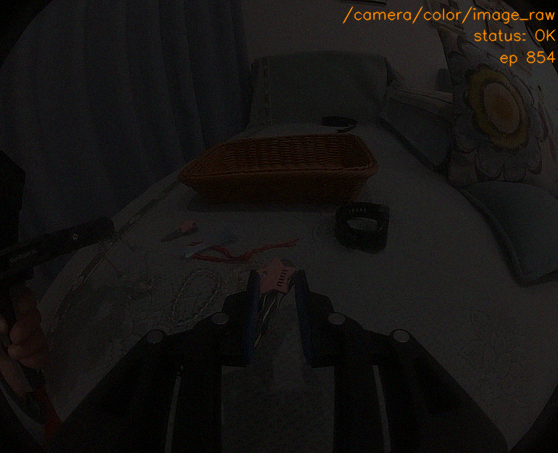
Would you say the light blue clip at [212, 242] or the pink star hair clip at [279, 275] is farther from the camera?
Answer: the light blue clip
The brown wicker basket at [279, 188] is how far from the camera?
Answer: 280 mm
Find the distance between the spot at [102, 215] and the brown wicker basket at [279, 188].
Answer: 517 mm
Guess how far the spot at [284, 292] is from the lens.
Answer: 115 mm
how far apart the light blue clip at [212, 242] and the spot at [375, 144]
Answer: 576 mm
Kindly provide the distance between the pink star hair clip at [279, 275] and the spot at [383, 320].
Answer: 101 mm
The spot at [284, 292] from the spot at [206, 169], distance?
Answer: 311 mm
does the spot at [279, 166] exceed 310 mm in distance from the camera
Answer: yes
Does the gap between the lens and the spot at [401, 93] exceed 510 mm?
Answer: yes
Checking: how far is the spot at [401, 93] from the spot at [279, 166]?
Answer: 821 mm
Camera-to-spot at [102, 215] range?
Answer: 447 mm
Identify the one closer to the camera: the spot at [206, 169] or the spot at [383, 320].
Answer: the spot at [383, 320]
